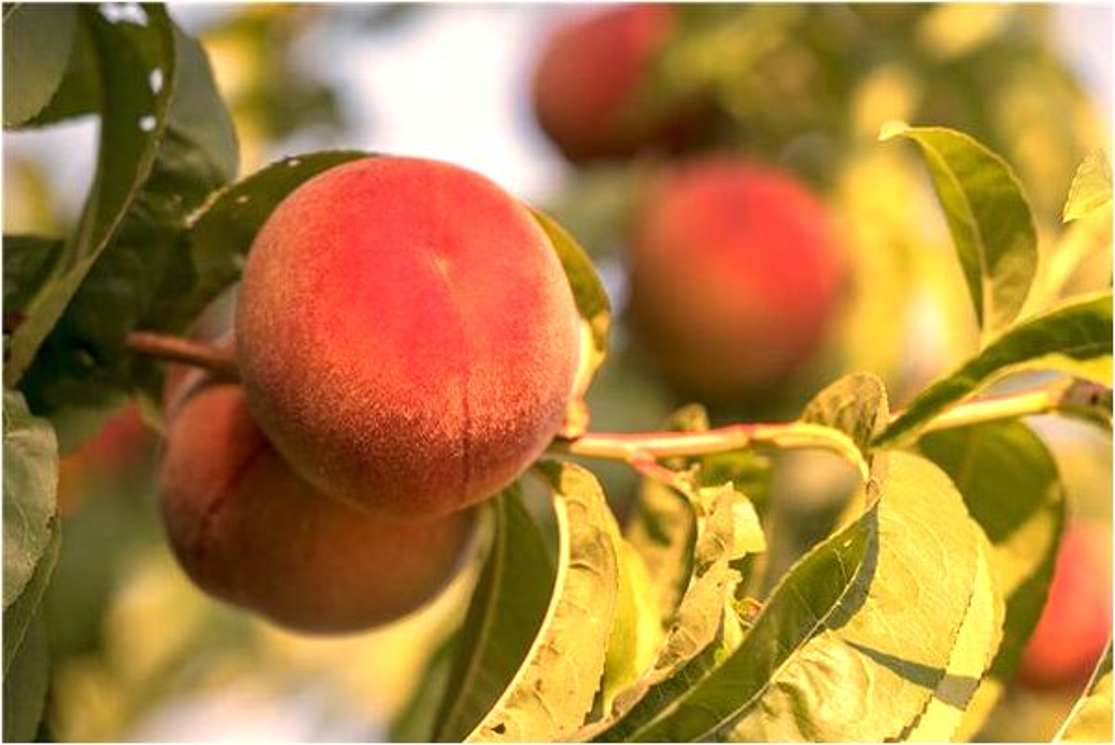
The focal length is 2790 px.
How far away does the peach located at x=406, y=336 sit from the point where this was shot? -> about 538 millimeters
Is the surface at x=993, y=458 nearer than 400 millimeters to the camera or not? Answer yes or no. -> no
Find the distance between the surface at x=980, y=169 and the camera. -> about 580 millimeters
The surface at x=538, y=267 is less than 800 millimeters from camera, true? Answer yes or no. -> yes
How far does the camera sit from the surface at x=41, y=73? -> about 567 millimeters
